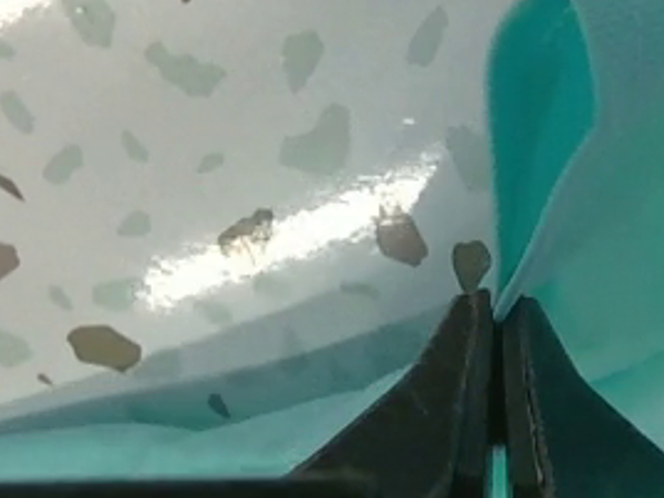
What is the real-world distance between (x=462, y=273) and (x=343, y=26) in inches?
2.70

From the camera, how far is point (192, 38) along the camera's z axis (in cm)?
23.3

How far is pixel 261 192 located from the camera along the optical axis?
0.817ft

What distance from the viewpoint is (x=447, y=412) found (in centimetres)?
9.7

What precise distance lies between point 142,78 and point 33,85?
0.029 meters

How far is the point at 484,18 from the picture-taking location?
210 millimetres

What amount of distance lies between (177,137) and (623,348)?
121 mm

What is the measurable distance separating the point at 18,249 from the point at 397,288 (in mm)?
104

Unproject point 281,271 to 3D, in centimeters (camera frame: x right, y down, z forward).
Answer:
(-1.2, 0.6, 26.0)

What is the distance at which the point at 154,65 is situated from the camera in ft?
0.785

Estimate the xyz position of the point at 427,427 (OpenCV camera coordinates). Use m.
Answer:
(0.009, 0.017, 0.093)

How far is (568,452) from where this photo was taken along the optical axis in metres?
0.084

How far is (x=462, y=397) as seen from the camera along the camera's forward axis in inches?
3.96

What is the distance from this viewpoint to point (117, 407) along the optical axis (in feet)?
0.987

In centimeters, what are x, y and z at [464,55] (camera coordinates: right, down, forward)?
(3.0, -4.3, 21.6)

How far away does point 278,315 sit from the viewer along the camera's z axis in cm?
26.8

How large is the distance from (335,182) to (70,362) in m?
0.104
